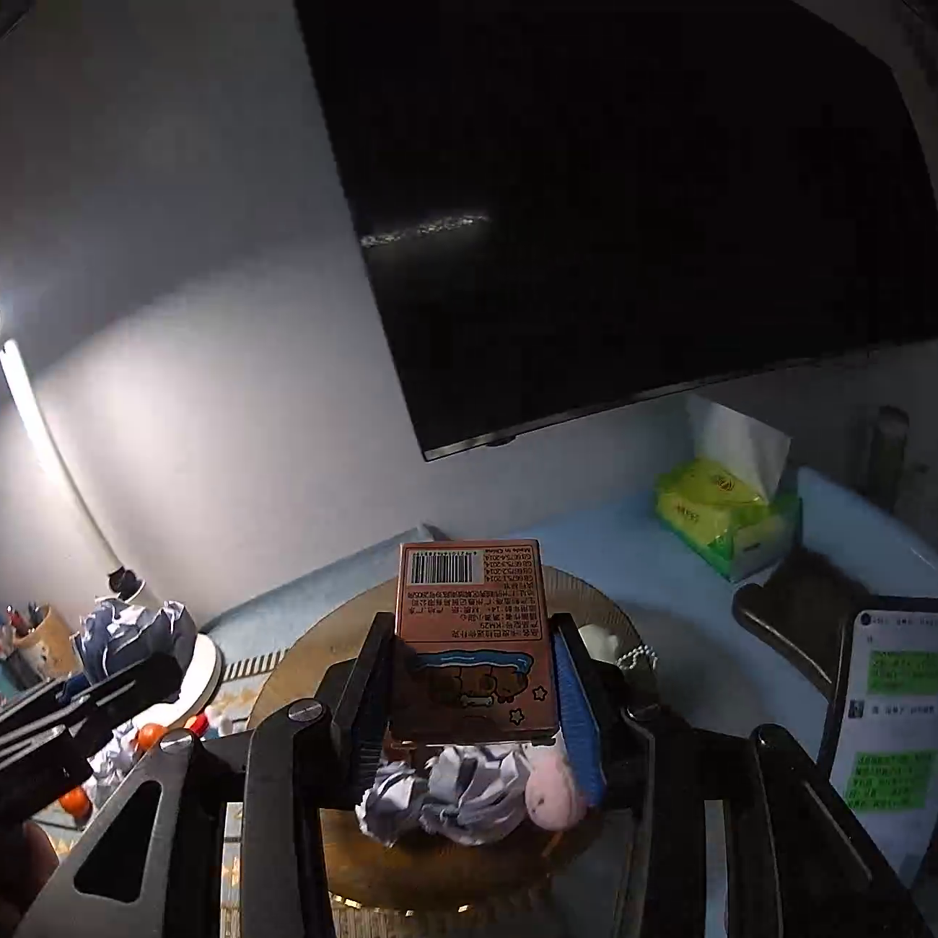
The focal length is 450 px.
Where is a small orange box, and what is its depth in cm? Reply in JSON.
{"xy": [472, 649], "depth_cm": 10.5}
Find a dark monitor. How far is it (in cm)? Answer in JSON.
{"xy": [601, 203], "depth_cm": 26.9}
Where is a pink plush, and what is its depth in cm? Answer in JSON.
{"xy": [557, 806], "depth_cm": 18.7}
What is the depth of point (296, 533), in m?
0.469
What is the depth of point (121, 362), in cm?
34.3
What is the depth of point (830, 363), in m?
0.476
